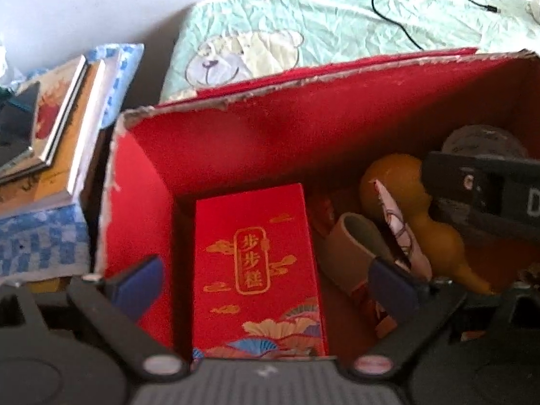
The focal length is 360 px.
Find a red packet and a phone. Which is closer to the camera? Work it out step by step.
Red packet: pixel (257, 306), depth ≈ 21.1 cm
Phone: pixel (18, 116), depth ≈ 41.2 cm
Depths: 21.1 < 41.2
Closer: red packet
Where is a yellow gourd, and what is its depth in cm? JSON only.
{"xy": [399, 172], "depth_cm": 24.0}
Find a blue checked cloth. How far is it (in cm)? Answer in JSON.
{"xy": [45, 244], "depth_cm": 32.6}
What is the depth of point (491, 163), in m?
0.07
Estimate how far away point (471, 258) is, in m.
0.23
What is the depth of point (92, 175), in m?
0.38
